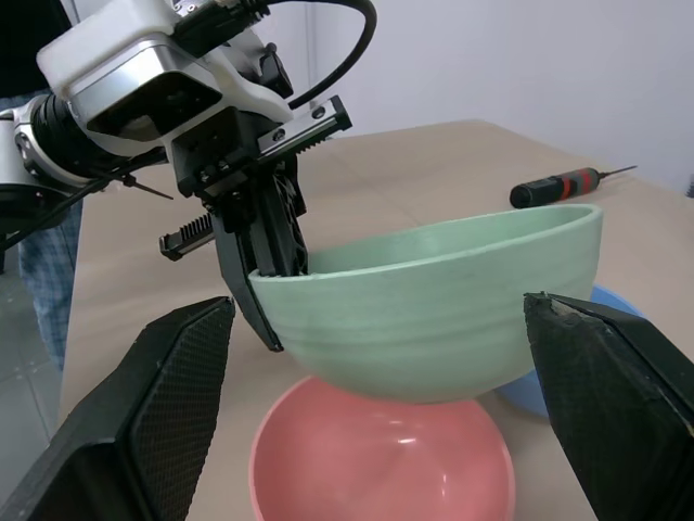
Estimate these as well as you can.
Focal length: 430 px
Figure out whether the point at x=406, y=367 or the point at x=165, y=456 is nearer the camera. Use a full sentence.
Checking the point at x=165, y=456 against the point at x=406, y=367, the one with less depth is the point at x=165, y=456.
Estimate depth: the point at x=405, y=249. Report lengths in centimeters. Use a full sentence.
In camera coordinates, the point at x=405, y=249 has a depth of 25.1cm.
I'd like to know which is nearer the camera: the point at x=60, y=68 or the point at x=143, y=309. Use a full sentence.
Looking at the point at x=60, y=68 and the point at x=143, y=309, the camera sits closer to the point at x=60, y=68.
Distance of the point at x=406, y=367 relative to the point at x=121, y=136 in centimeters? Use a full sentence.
The straight-line distance between the point at x=121, y=136 and the point at x=406, y=367 is 12.2cm.
